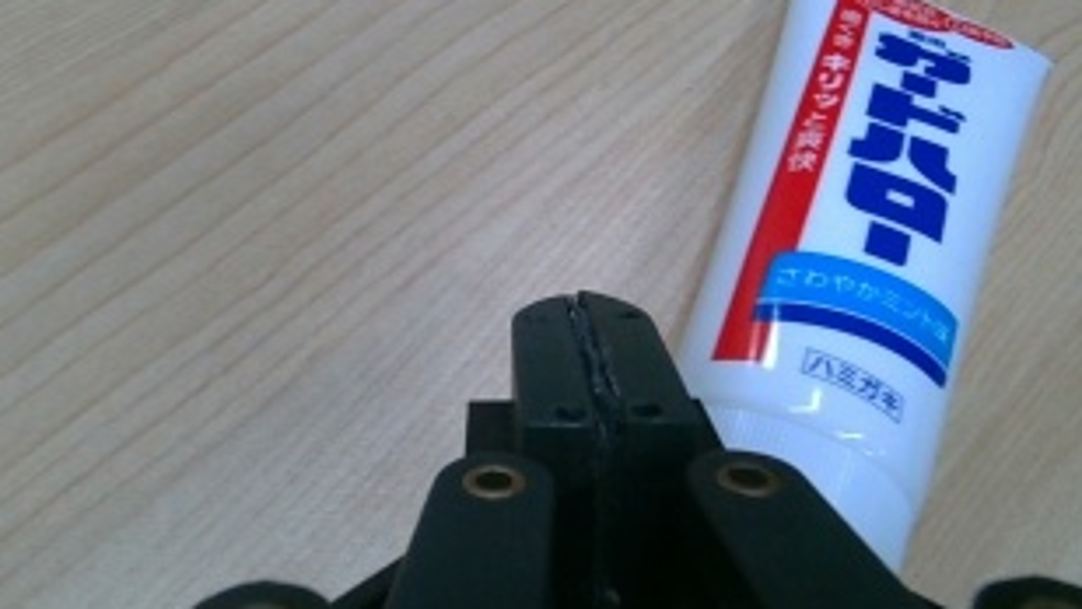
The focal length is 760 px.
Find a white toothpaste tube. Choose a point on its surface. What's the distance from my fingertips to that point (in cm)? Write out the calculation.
Where the fingertips would meet: at (562, 358), depth ≈ 11.2 cm
White toothpaste tube: at (821, 351), depth ≈ 12.4 cm
Forward = object depth − fingertip depth = 12.4 − 11.2 = 1.2 cm
Right of the fingertips ≈ 4.4 cm
Down from the fingertips ≈ 0.0 cm
Straight-line distance = √(forward² + right² + down²) = √(1.2² + 4.4² + 0.0²) = 4.6 cm
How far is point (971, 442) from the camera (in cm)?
13.8
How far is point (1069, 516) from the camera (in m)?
0.133
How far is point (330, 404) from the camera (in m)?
0.136
